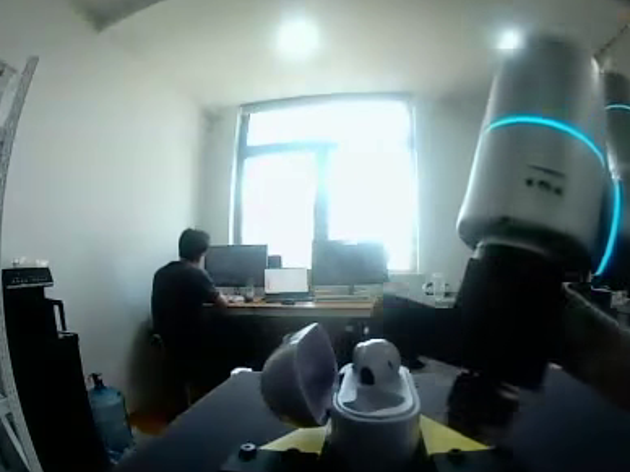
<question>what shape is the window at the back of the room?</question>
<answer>it's roughly rectangular.</answer>
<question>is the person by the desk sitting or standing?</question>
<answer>sitting down</answer>
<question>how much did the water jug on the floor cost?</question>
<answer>can't tell from the photo</answer>
<question>Quick one: depth of the spot at [375, 416]? Use centimetres.</question>
<answer>8 cm</answer>
